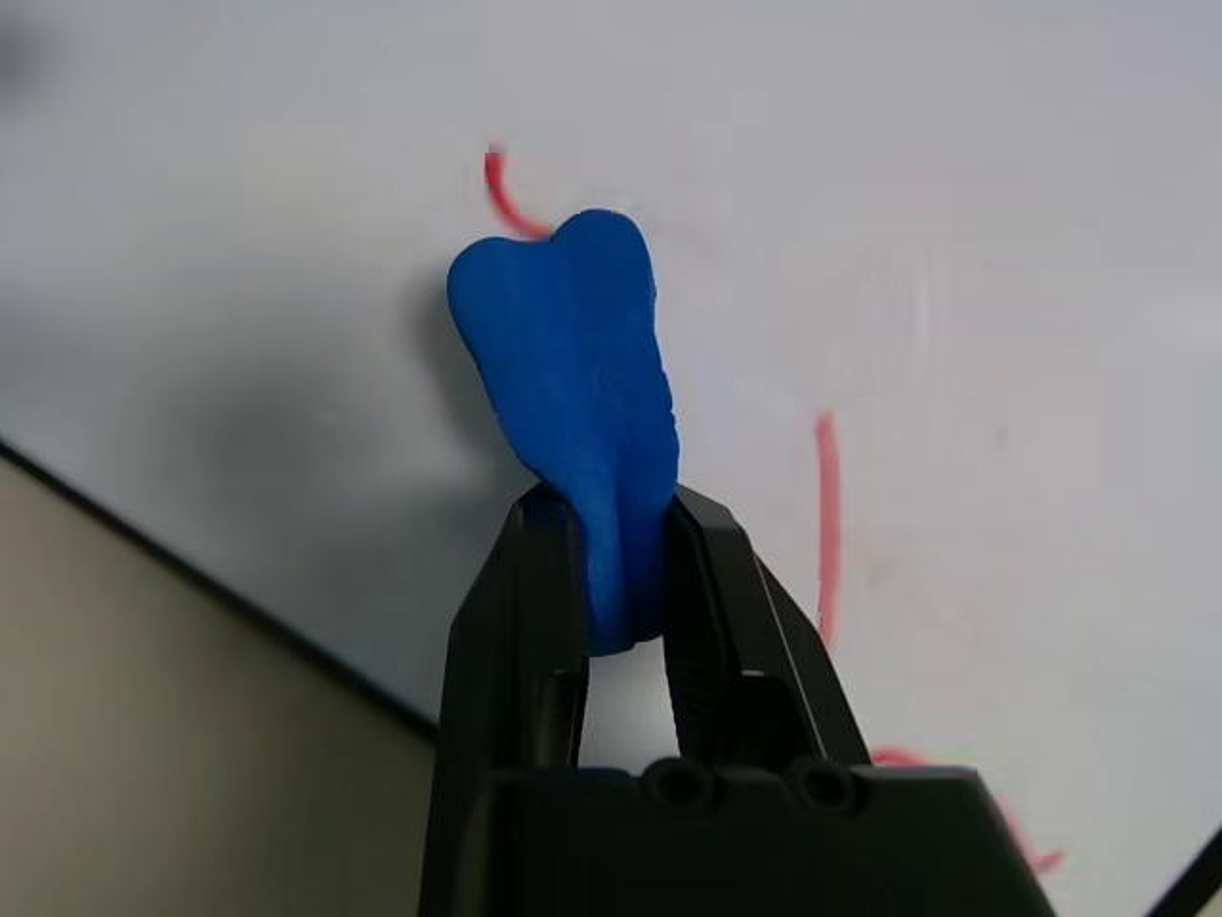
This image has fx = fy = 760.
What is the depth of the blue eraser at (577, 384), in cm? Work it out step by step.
True size ~ 6.5 cm
Endpoints: (539, 244), (647, 638)
Apparent size = sqrt((647 - 539)**2 + (638 - 244)**2) = 409 px
Depth = focal length * true size / apparent size = 760 * 6.5 / 409 = 12.1 cm
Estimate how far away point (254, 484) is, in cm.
15.9
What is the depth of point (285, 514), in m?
0.159
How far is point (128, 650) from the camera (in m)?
0.161
